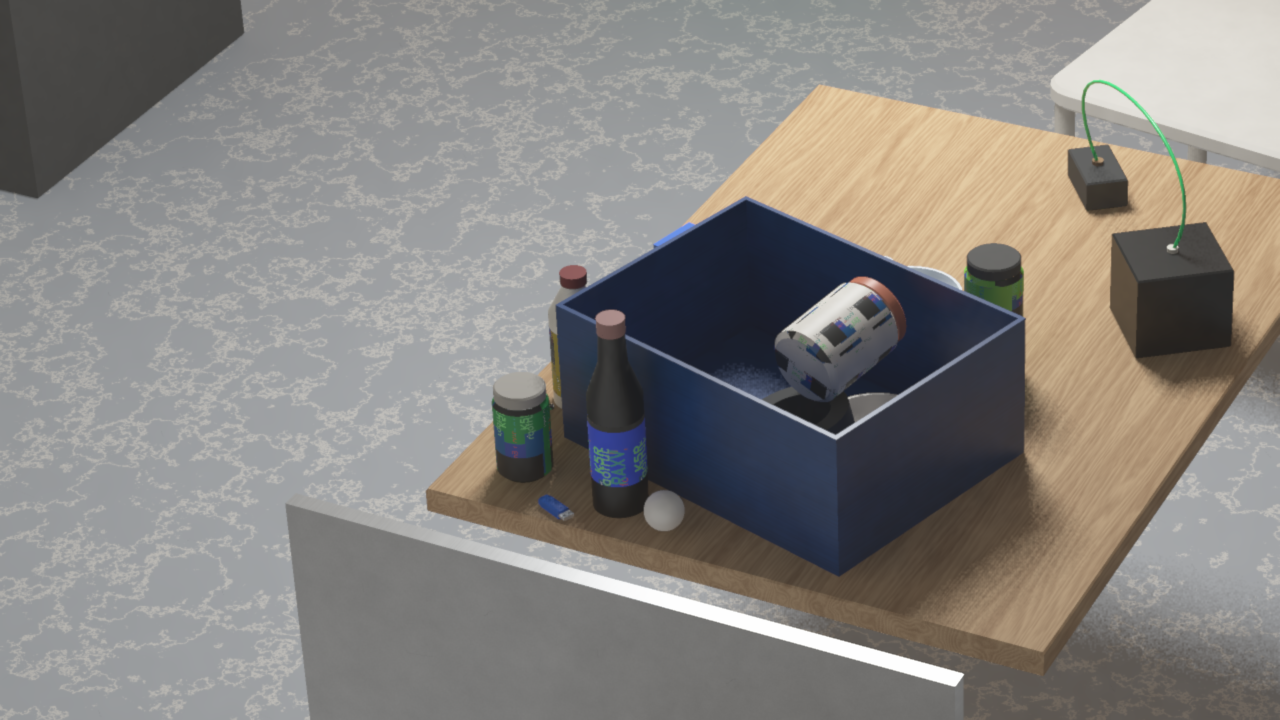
width across the jar seen at (840, 339): 0.09 meters
the bottle seen at (616, 425) real width: 0.06 meters
the jar seen at (840, 339) major axis length: 0.14 meters
